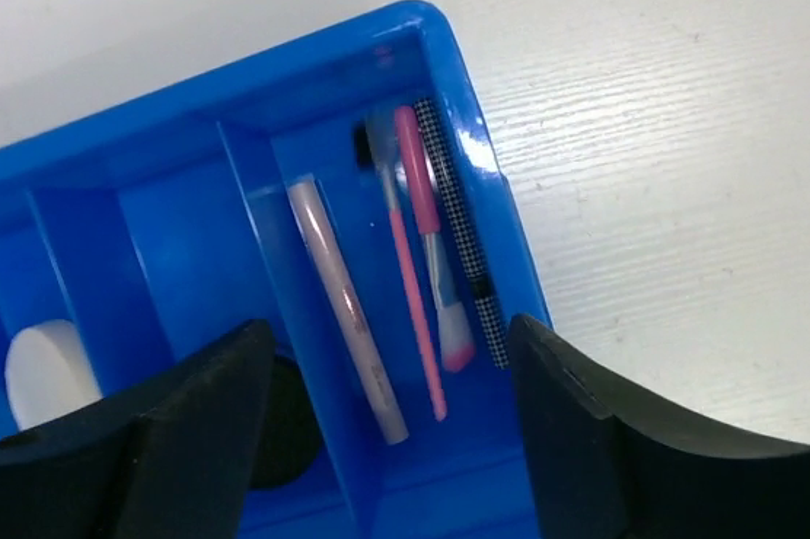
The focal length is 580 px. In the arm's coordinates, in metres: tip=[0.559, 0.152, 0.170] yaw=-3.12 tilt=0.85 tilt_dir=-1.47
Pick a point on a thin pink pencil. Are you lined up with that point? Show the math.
Thin pink pencil: pixel (410, 293)
Going straight down, the gripper lands at: (422, 288)
Gap right in the picture ≈ -0.005 m
Gap up in the picture ≈ -0.002 m
Picture right, in the arm's axes = (cos(yaw), sin(yaw)) = (cos(-3.12), sin(-3.12)) = (-1.000, -0.022)
Picture up, in the arm's axes = (-sin(yaw), cos(yaw)) = (0.022, -1.000)
Move = gap right × picture right + gap up × picture up = -0.005 × (-1.000, -0.022) + (-0.002) × (0.022, -1.000) = (0.005, 0.002) m
Target = tip + move = (0.559, 0.152) + (0.005, 0.002) = (0.564, 0.154) m
Distance to move = √(0.005² + 0.002²) = 0.005 m
Lined up (within 0.02 m)? 0.005 < 0.02, so yes
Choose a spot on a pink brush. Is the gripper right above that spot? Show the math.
Pink brush: pixel (429, 249)
Going straight down, the gripper lands at: (422, 288)
Gap right in the picture ≈ 0.004 m
Gap up in the picture ≈ 0.018 m
Picture right, in the arm's axes = (cos(yaw), sin(yaw)) = (cos(-3.12), sin(-3.12)) = (-1.000, -0.022)
Picture up, in the arm's axes = (-sin(yaw), cos(yaw)) = (0.022, -1.000)
Move = gap right × picture right + gap up × picture up = 0.004 × (-1.000, -0.022) + 0.018 × (0.022, -1.000) = (-0.004, -0.018) m
Target = tip + move = (0.559, 0.152) + (-0.004, -0.018) = (0.555, 0.134) m
Distance to move = √((-0.004)² + (-0.018)²) = 0.018 m
Lined up (within 0.02 m)? 0.018 < 0.02, so yes
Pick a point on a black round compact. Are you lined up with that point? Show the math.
Black round compact: pixel (287, 424)
Going straight down, the gripper lands at: (422, 288)
Gap right in the picture ≈ -0.059 m
Gap up in the picture ≈ -0.059 m
Picture right, in the arm's axes = (cos(yaw), sin(yaw)) = (cos(-3.12), sin(-3.12)) = (-1.000, -0.022)
Picture up, in the arm's axes = (-sin(yaw), cos(yaw)) = (0.022, -1.000)
Move = gap right × picture right + gap up × picture up = -0.059 × (-1.000, -0.022) + (-0.059) × (0.022, -1.000) = (0.058, 0.060) m
Target = tip + move = (0.559, 0.152) + (0.058, 0.060) = (0.617, 0.212) m
Distance to move = √(0.058² + 0.060²) = 0.083 m
Lined up (within 0.02 m)? 0.083 ≥ 0.02, so no
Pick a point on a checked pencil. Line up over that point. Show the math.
Checked pencil: pixel (453, 220)
Going straight down, the gripper lands at: (422, 288)
Gap right in the picture ≈ 0.016 m
Gap up in the picture ≈ 0.032 m
Picture right, in the arm's axes = (cos(yaw), sin(yaw)) = (cos(-3.12), sin(-3.12)) = (-1.000, -0.022)
Picture up, in the arm's axes = (-sin(yaw), cos(yaw)) = (0.022, -1.000)
Move = gap right × picture right + gap up × picture up = 0.016 × (-1.000, -0.022) + 0.032 × (0.022, -1.000) = (-0.015, -0.032) m
Target = tip + move = (0.559, 0.152) + (-0.015, -0.032) = (0.544, 0.120) m
Distance to move = √((-0.015)² + (-0.032)²) = 0.035 m
Lined up to begin with (within 0.02 m)? 0.035 ≥ 0.02, so no
